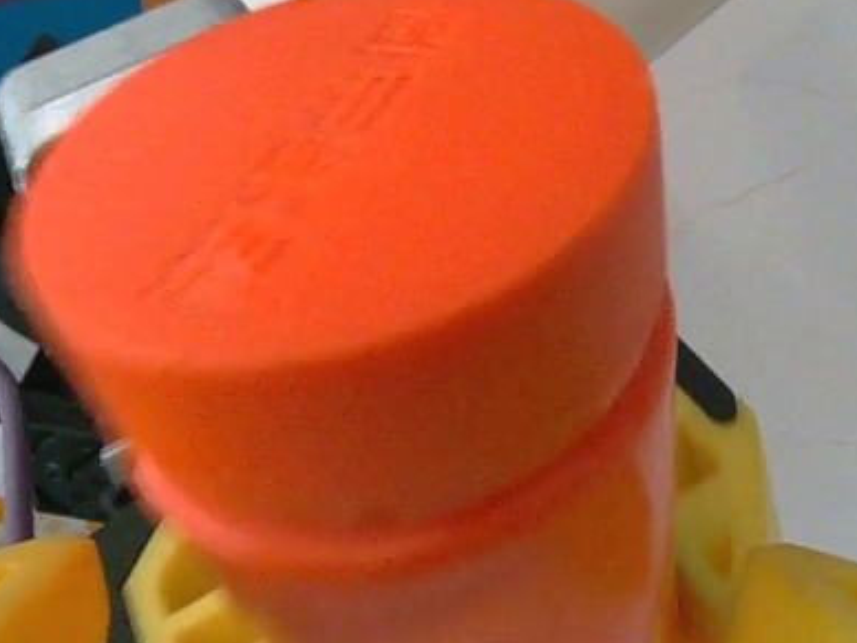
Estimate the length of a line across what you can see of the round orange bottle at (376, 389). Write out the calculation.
Actual size ≈ 4.3 cm
Edge pixels: (82, 389), (670, 389)
Size in the image = 670 − 82 = 588 px
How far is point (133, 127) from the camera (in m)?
0.069
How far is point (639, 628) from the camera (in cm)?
8.6
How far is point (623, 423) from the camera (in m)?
0.063
